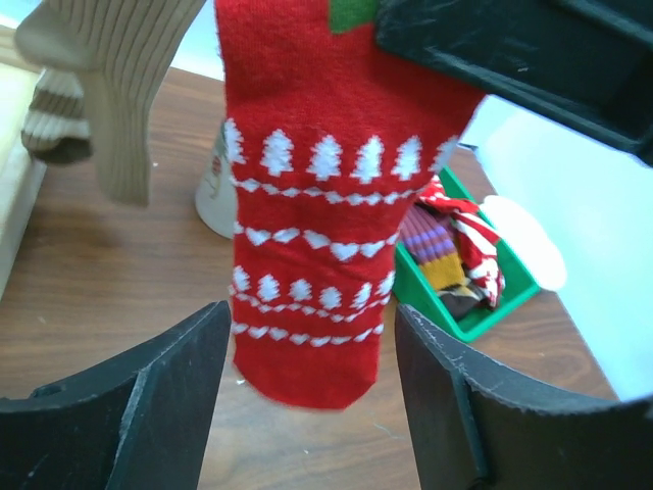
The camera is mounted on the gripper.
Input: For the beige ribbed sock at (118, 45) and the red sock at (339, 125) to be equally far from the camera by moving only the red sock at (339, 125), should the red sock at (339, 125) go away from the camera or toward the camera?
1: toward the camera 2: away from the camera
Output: 2
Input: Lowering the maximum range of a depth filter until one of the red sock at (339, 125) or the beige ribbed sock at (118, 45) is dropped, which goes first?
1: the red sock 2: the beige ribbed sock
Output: 2
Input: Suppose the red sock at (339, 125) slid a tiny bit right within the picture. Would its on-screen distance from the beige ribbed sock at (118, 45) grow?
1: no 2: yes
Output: 2
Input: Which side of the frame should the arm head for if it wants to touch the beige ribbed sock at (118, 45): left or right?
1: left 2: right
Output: 1
